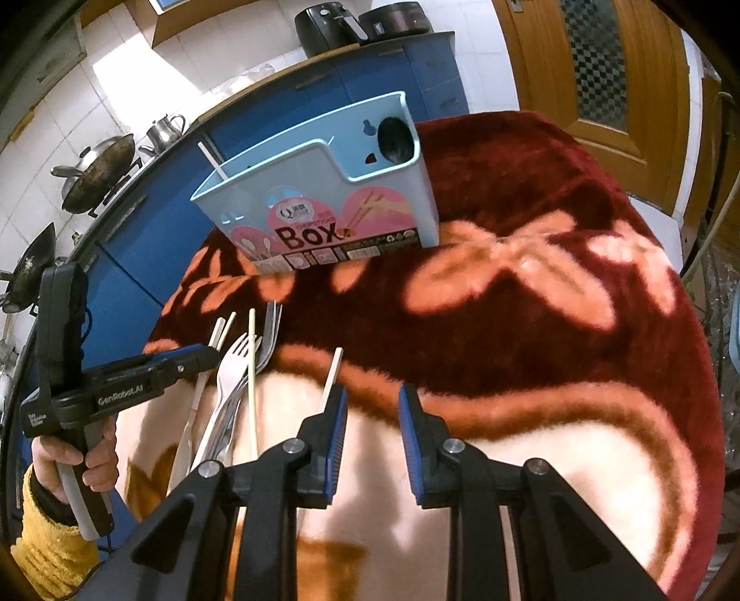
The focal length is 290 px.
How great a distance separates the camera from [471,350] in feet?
0.484

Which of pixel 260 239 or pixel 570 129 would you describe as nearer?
pixel 260 239

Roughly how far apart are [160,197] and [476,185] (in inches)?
27.10

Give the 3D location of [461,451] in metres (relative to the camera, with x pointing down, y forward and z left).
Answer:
(0.040, 0.078, -0.028)

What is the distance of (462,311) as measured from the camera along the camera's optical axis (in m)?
0.164

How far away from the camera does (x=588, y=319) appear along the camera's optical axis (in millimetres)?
128

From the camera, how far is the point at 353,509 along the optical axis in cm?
12.1

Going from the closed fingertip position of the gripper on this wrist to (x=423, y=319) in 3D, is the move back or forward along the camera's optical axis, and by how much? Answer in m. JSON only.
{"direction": "forward", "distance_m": 0.041}

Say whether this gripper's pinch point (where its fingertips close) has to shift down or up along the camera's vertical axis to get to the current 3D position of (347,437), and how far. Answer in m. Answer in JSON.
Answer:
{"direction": "down", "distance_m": 0.027}

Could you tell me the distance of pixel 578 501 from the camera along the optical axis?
0.163 ft

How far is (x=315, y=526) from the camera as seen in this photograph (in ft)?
0.396

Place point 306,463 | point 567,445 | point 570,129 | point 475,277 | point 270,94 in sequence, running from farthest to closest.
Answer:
point 570,129 > point 270,94 > point 475,277 > point 567,445 > point 306,463

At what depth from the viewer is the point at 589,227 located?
173 mm

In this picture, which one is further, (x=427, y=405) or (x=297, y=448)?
(x=427, y=405)

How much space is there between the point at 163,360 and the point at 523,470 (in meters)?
0.213

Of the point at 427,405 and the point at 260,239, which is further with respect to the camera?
the point at 260,239

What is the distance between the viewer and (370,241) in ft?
0.702

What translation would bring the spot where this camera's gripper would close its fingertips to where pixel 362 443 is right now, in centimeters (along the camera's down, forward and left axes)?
(2.8, 1.1, 0.5)

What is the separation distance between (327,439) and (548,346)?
0.122 meters

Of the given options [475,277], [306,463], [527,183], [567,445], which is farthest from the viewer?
[527,183]

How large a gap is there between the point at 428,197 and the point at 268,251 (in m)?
0.144

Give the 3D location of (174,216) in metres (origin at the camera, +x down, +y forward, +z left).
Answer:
(-0.261, 0.550, 0.491)

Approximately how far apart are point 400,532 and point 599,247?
0.218 metres

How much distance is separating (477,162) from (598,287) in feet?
0.626

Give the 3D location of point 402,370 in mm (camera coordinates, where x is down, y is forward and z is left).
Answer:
(27, 156, -18)

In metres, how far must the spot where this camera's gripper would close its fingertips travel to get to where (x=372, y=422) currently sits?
0.023

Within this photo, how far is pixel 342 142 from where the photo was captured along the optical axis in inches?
7.73
